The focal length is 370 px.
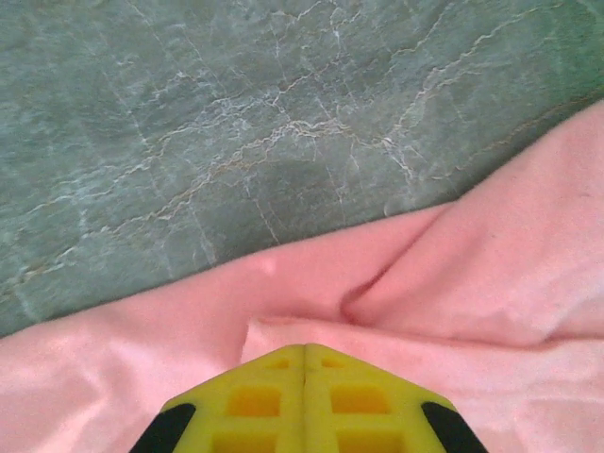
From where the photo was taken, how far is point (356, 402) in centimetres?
7.2

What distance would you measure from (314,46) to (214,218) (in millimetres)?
71

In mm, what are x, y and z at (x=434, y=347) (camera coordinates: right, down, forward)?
(41, 40, 118)

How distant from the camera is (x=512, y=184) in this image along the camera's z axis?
12.0 centimetres

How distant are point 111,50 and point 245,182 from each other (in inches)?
2.55

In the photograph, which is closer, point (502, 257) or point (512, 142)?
point (502, 257)

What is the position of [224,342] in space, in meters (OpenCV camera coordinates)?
(-0.028, 0.041, 0.127)

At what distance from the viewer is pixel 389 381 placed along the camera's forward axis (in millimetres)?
71

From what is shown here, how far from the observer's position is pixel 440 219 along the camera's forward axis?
5.03 inches

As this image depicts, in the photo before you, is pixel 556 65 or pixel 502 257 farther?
pixel 556 65

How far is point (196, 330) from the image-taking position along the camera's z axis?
0.128 metres

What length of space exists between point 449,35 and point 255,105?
7.5 cm

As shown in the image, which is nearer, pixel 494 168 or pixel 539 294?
pixel 539 294

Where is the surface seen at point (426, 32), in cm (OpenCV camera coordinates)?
(4.3, -6.9, 13.2)

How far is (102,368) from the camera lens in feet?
0.412

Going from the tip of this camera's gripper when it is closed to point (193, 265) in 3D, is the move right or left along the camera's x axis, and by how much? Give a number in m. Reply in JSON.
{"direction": "left", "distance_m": 0.042}

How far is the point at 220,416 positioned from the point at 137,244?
0.091 m

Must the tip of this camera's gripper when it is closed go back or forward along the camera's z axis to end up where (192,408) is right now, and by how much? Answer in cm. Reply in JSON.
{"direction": "back", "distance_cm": 3.1}

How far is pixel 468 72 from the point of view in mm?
134

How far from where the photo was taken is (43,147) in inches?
5.08

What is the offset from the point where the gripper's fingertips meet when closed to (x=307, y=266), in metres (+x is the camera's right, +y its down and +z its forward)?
(0.000, -0.020, 0.036)

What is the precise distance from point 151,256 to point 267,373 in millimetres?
79

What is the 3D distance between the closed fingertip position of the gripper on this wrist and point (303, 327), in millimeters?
27

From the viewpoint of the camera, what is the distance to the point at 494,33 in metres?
0.133

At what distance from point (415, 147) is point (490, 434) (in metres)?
0.109
